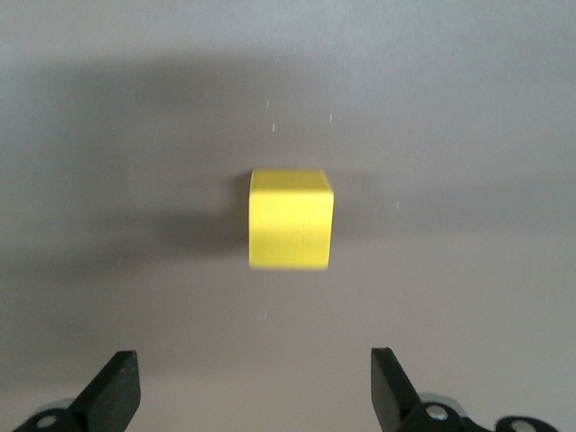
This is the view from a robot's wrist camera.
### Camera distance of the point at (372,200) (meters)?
0.281 meters

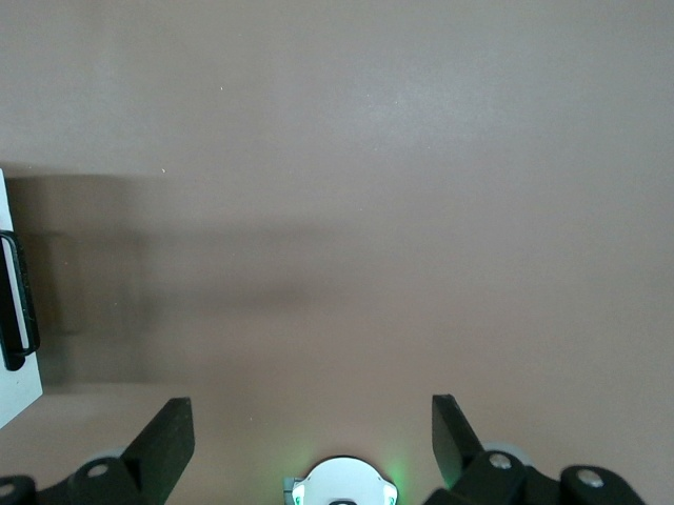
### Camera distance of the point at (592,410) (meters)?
0.679 meters

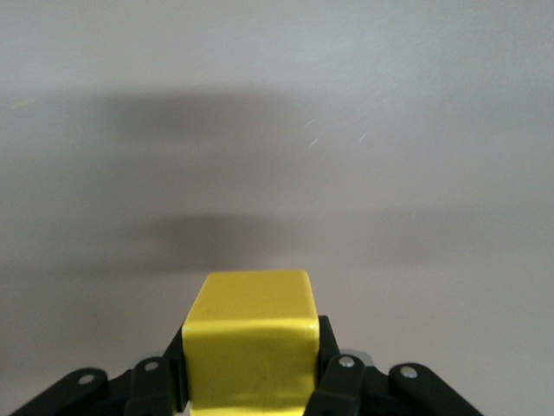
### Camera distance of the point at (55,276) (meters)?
0.288 meters

